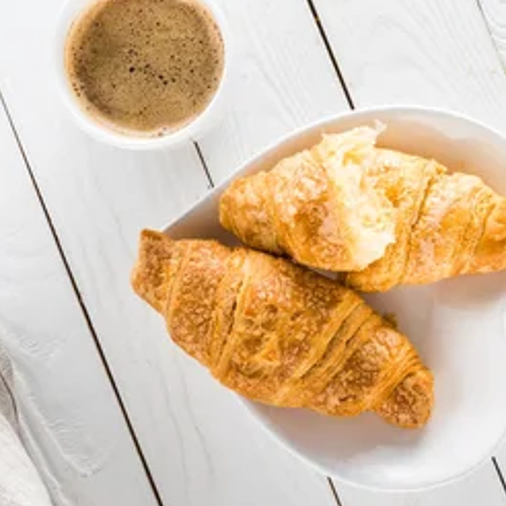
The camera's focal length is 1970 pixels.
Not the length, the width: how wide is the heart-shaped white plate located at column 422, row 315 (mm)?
178
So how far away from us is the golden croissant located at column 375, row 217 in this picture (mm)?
872
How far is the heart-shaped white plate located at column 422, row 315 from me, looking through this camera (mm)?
933
